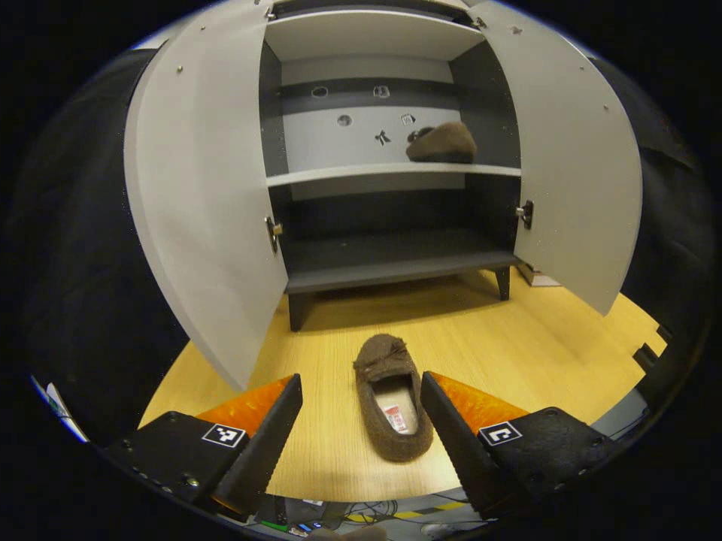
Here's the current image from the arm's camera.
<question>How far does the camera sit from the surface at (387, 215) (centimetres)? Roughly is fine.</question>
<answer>about 62 cm</answer>
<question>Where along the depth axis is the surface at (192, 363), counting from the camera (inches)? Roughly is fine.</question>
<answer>about 15 in</answer>
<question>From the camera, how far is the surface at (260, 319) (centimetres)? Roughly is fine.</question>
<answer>about 26 cm</answer>
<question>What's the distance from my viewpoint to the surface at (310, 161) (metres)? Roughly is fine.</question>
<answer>about 0.54 m</answer>
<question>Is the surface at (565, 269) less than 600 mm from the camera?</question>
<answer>yes</answer>
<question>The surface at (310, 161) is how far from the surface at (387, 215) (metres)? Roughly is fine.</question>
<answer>about 0.26 m</answer>
